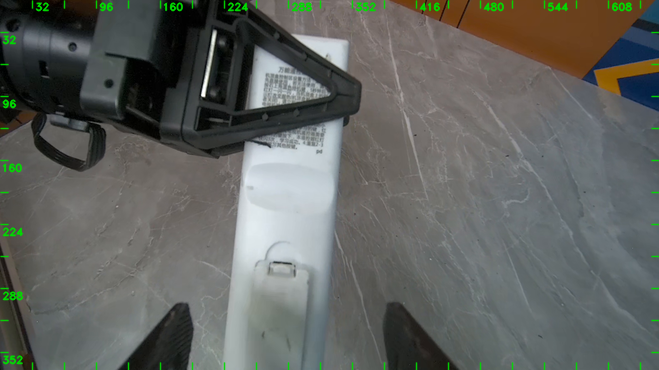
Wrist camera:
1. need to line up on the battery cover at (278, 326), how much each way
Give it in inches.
left by 0.2 inches / down by 1.2 inches
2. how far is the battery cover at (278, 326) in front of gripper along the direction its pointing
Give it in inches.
0.7 inches
